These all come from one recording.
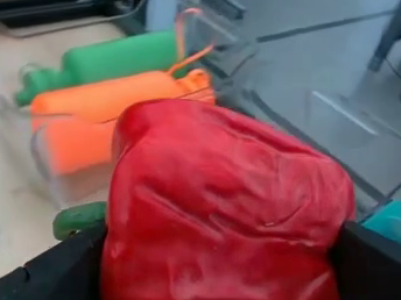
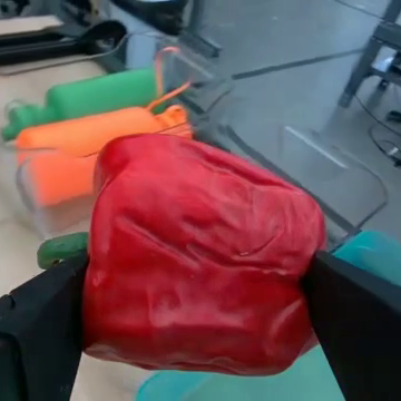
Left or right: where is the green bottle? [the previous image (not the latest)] left
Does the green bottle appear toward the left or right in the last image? left
